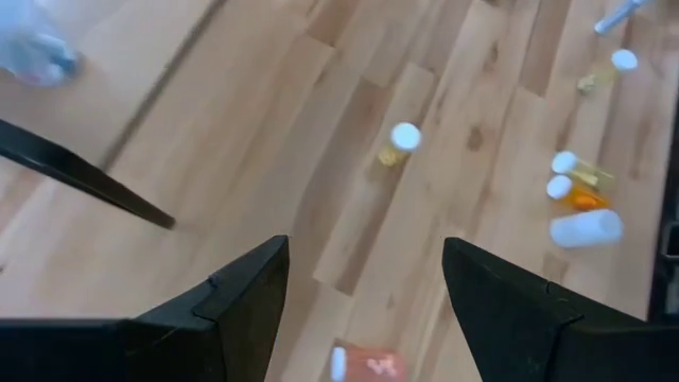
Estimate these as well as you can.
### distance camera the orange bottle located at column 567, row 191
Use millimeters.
396 mm

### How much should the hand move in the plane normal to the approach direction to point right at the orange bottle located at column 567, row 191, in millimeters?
251 mm right, 77 mm down

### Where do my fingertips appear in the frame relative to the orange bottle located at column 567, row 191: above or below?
below

